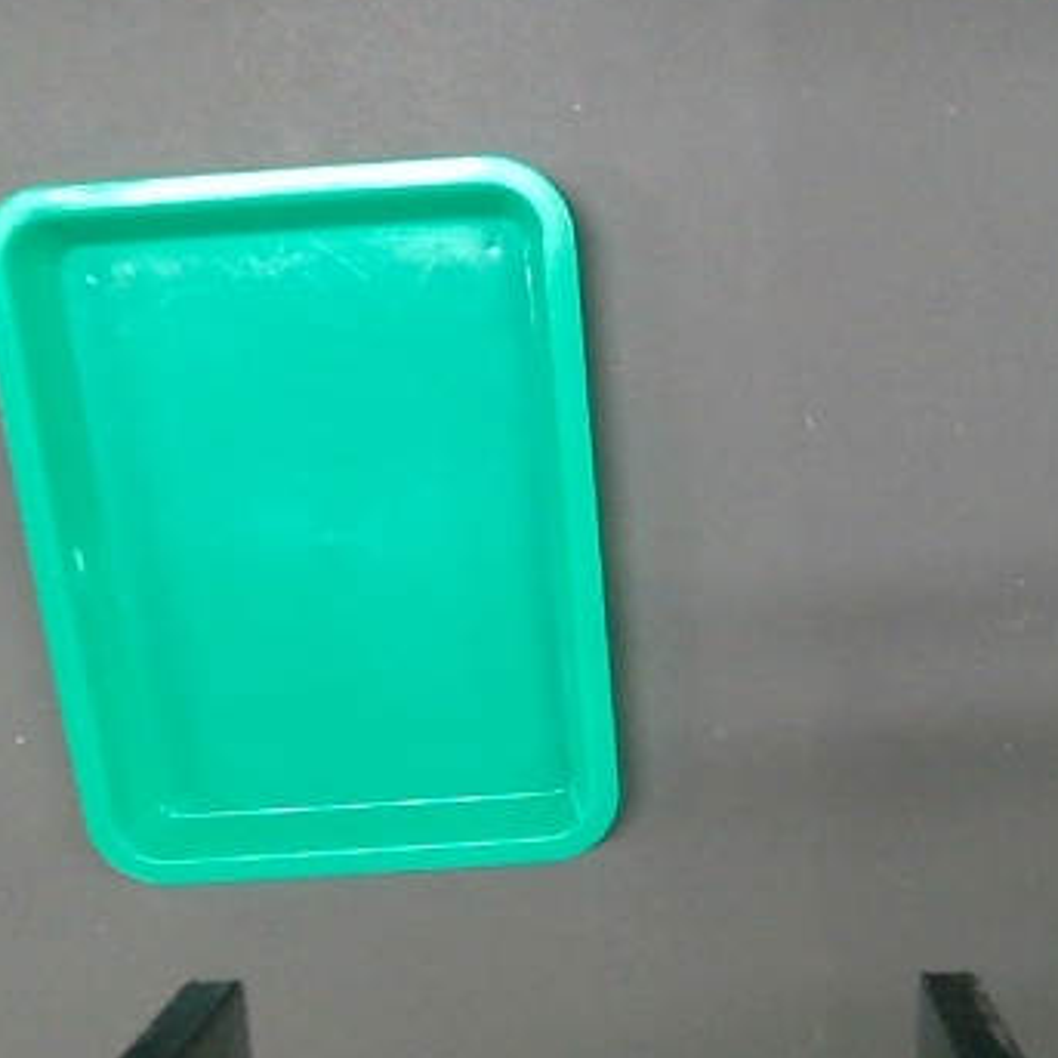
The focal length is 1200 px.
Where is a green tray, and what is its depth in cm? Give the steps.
Location: (294, 387)
Opposite edges: (270, 175), (323, 873)
Apparent span = sqrt((323 - 270)^2 + (873 - 175)^2) = 700 px
Physical span ≈ 33.0 cm
Depth = focal length * physical span / apparent span = 1200 * 33.0 / 700 = 56.6 cm
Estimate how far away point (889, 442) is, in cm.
57.1
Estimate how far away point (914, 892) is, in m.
0.63
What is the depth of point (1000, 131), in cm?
53.7
